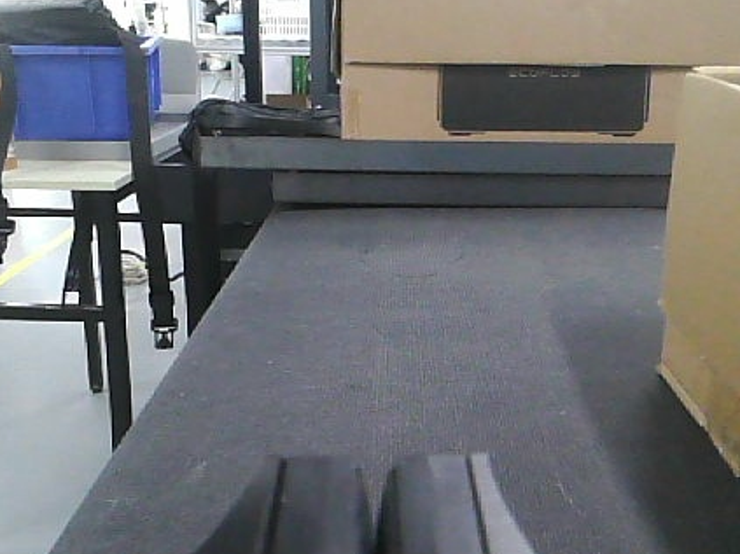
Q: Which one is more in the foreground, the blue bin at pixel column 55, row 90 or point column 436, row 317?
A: Point column 436, row 317.
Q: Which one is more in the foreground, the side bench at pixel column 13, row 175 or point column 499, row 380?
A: Point column 499, row 380.
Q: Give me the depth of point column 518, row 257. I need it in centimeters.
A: 85.4 centimeters.
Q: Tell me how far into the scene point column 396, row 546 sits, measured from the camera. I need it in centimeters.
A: 8.6 centimeters.
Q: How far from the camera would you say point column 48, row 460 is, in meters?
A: 2.035 meters.
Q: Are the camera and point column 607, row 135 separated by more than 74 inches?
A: No.
